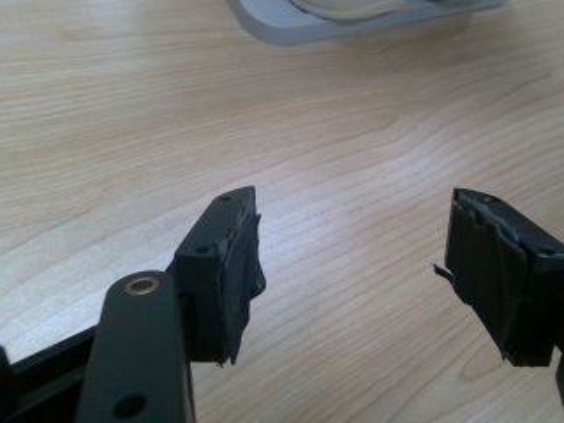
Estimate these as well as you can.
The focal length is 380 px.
nearest pick (point [543, 154], point [321, 367]) ... Point [321, 367].
estimated depth of point [37, 196] ... 16 cm.
point [360, 321] ↔ point [543, 154] distance ... 18 cm.
range point [226, 372] to point [89, 136] ... 12 cm.
d(point [37, 196], point [321, 367]) ... 13 cm.
distant one of point [89, 136], point [226, 372] ... Point [89, 136].
